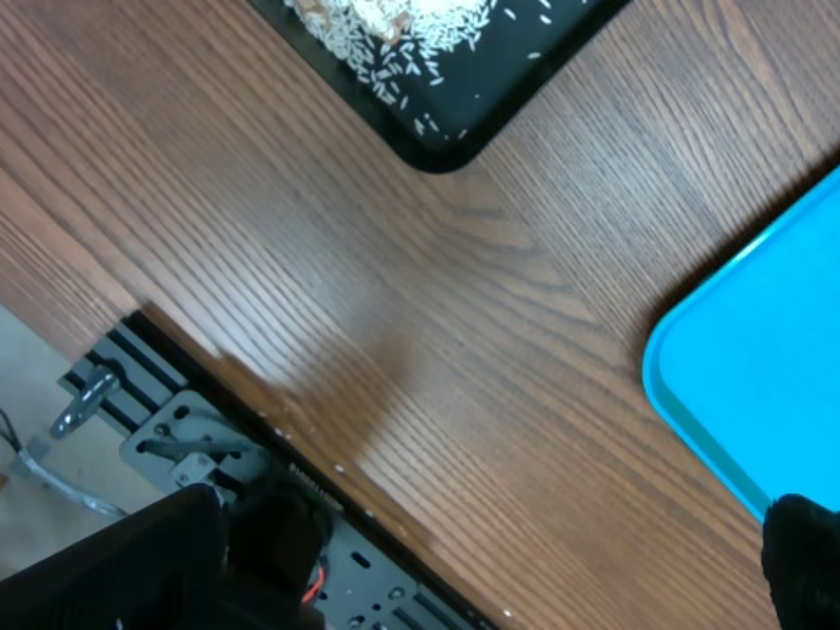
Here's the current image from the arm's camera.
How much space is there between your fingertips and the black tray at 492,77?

0.262 metres

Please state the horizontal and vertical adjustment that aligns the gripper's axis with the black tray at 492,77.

left 0.003 metres, up 0.054 metres

